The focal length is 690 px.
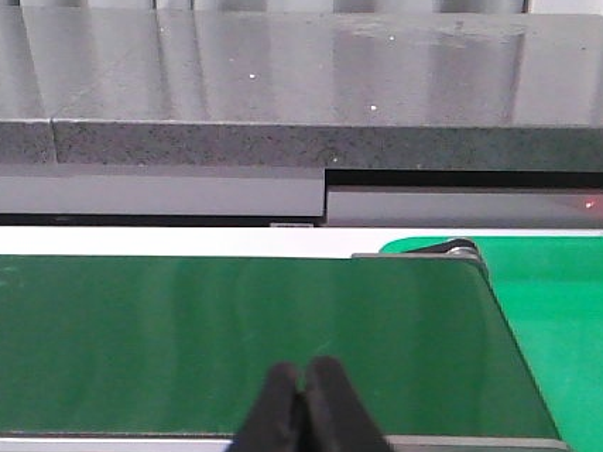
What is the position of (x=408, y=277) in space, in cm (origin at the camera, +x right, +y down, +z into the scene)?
(6.0, 2.9, 38.9)

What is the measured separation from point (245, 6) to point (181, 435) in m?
0.941

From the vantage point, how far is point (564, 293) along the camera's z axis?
1.656 ft

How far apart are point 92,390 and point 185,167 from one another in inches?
12.27

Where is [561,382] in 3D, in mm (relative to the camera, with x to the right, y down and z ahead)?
(153, 92, 413)

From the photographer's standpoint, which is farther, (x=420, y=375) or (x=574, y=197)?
(x=574, y=197)

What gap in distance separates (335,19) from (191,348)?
81.4 cm

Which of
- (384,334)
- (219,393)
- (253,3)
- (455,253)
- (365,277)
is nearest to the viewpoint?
(219,393)

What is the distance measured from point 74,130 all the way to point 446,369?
383 millimetres

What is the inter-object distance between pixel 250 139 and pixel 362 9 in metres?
0.629

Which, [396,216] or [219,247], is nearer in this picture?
[219,247]

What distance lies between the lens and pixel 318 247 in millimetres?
568

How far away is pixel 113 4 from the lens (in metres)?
1.097

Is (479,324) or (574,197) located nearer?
(479,324)

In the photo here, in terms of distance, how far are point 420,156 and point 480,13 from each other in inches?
25.16

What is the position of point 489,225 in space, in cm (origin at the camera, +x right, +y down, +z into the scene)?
(16.5, -0.1, 61.2)

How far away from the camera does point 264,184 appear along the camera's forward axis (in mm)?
597

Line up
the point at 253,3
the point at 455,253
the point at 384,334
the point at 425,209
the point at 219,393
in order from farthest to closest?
the point at 253,3 > the point at 425,209 > the point at 455,253 > the point at 384,334 > the point at 219,393

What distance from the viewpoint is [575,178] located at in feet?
1.965

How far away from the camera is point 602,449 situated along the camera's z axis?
360 millimetres

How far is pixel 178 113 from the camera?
593 millimetres

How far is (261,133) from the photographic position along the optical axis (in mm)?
570

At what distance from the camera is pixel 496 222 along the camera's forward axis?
611 mm
